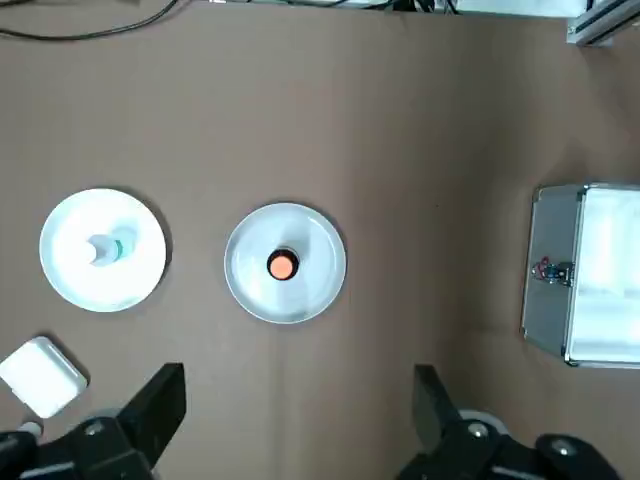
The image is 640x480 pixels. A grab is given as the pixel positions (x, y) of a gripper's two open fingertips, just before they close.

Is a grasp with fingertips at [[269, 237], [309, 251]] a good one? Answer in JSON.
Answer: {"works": false, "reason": "slips"}

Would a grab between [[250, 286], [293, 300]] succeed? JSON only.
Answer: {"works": false, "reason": "misses"}

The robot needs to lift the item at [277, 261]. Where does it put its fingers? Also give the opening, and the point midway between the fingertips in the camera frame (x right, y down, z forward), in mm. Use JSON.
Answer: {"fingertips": [[261, 255], [304, 271]], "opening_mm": 63, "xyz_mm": [-53, 25, 536]}

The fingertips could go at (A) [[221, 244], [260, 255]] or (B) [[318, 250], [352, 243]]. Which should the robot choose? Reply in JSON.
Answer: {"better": "B", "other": "blocked"}

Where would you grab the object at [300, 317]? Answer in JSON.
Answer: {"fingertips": [[318, 267], [356, 256]]}

